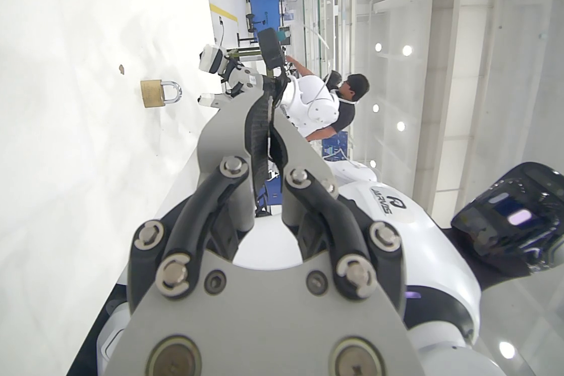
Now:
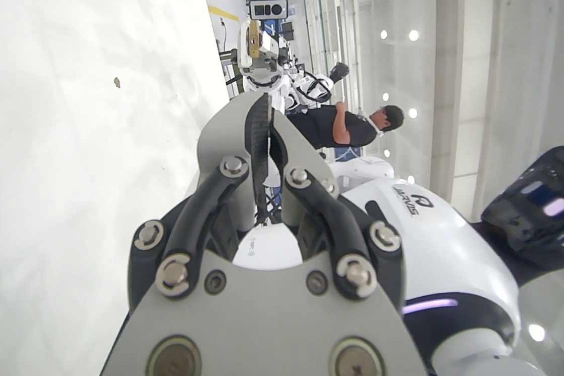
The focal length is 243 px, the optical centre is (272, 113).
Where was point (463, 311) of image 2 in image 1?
[425, 304]
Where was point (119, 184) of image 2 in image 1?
[116, 165]
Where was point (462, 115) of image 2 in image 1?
[448, 131]
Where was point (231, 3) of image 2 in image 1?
[231, 3]
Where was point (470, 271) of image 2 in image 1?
[434, 268]
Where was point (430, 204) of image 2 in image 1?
[403, 206]
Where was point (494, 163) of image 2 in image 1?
[475, 180]
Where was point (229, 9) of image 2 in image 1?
[228, 8]
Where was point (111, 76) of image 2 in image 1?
[117, 63]
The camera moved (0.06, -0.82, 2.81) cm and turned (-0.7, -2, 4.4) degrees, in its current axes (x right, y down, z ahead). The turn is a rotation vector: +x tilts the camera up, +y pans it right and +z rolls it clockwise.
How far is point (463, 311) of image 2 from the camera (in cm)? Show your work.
Match in image 1: (425, 304)
Lens distortion: too large to triangulate
Estimated depth ≈ 27.7 cm
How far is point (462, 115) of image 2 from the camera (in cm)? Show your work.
Match in image 1: (448, 131)
Lens distortion: too large to triangulate
Estimated depth ≈ 350.1 cm
